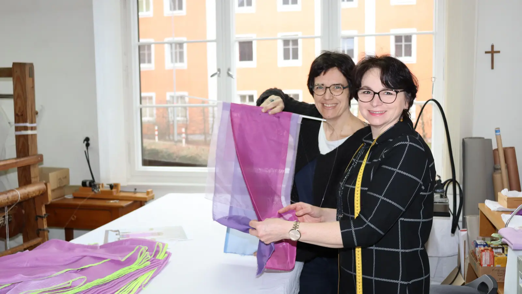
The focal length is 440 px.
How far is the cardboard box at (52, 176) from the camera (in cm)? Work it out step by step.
Edges: (39, 177), (69, 177)
True span ≈ 23.0 cm
Span in the image = 69 - 39 = 30 px
Distance = focal length * true span / span in the image = 440 * 23.0 / 30 = 337.3 cm
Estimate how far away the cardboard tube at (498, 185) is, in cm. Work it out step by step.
Edges: (494, 171), (497, 200)
True span ≈ 17.0 cm
Span in the image = sqrt((497 - 494)^2 + (200 - 171)^2) = 29 px
Distance = focal length * true span / span in the image = 440 * 17.0 / 29 = 257.9 cm
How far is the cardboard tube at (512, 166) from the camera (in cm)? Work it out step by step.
Edges: (509, 146), (515, 190)
True span ≈ 25.9 cm
Span in the image = sqrt((515 - 509)^2 + (190 - 146)^2) = 44 px
Distance = focal length * true span / span in the image = 440 * 25.9 / 44 = 259.0 cm
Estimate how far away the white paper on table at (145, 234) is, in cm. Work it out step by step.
Edges: (104, 237), (185, 233)
True span ≈ 37.4 cm
Span in the image = sqrt((185 - 104)^2 + (237 - 233)^2) = 81 px
Distance = focal length * true span / span in the image = 440 * 37.4 / 81 = 203.2 cm
